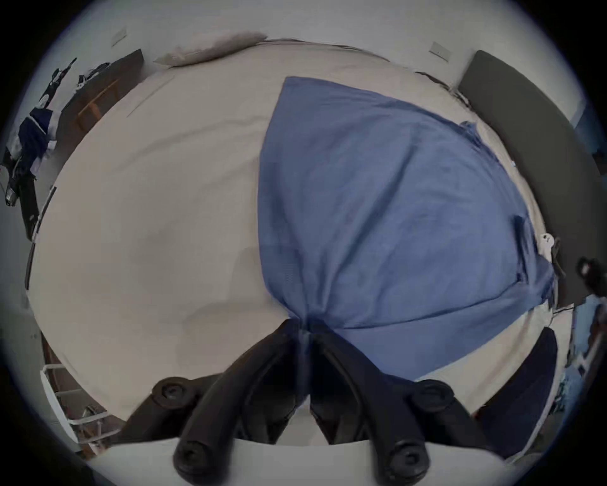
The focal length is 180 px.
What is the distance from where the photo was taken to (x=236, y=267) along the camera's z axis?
0.460ft

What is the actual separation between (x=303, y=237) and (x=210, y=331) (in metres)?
0.111

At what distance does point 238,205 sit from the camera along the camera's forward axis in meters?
0.150

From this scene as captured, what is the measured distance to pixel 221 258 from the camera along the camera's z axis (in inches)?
5.45

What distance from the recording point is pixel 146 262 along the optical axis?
12.6cm

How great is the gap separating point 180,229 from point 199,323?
0.084 meters

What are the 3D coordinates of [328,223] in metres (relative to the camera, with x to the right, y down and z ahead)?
(0.022, -0.017, 0.154)

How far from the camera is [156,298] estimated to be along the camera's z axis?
4.79 inches

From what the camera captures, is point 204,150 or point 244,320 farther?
point 204,150

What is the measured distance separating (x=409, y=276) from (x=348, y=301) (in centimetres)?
6.8

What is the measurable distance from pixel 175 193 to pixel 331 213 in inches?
6.13

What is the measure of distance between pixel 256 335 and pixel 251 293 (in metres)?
0.035

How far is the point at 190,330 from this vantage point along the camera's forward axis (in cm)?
12.0

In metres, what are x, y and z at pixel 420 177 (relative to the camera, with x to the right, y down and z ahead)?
(0.146, -0.083, 0.184)

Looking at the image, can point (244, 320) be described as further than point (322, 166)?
No

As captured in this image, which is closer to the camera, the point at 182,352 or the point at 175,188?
the point at 182,352

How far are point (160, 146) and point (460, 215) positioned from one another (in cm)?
41.3

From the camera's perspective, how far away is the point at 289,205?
0.511 ft

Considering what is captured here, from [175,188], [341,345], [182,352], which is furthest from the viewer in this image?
[175,188]

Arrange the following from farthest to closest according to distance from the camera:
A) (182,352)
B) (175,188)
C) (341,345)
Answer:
(175,188), (182,352), (341,345)

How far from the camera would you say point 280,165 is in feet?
0.552

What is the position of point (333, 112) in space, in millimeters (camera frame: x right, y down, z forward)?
(42, -186, 209)

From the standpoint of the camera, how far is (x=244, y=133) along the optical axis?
0.601 feet
